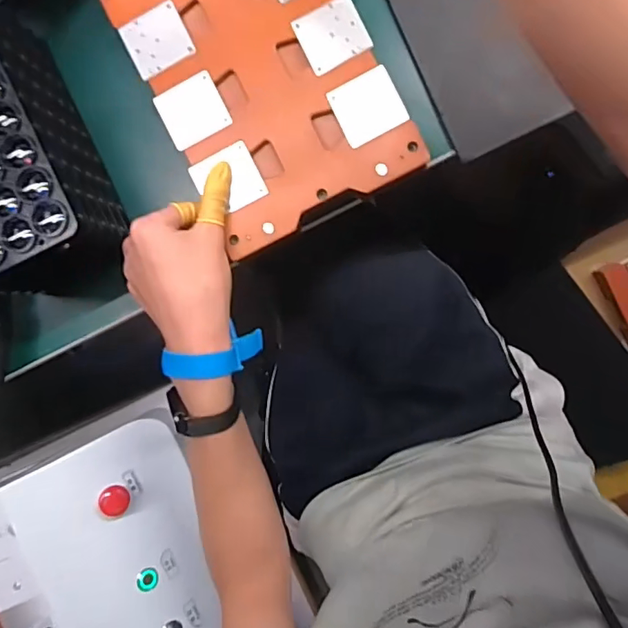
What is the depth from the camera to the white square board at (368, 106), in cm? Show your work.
Edges: (339, 125), (398, 93)
True span parallel to the image plane ≈ 5.1 cm
Span in the image = √((398 − 339)² + (125 − 93)²) = 67 px
Focal length ≈ 510 px
Distance from the camera = focal length × true span / span in the image = 510 × 5.1 / 67 = 38.8 cm
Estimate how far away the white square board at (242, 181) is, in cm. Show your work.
Edges: (199, 194), (255, 165)
True span parallel to the image plane ≈ 4.9 cm
Span in the image = √((255 − 199)² + (194 − 165)²) = 63 px
Distance from the camera = focal length × true span / span in the image = 510 × 4.9 / 63 = 39.7 cm
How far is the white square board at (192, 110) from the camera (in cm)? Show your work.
Edges: (164, 125), (220, 95)
True span parallel to the image plane ≈ 4.9 cm
Span in the image = √((220 − 164)² + (125 − 95)²) = 64 px
Distance from the camera = focal length × true span / span in the image = 510 × 4.9 / 64 = 39.0 cm
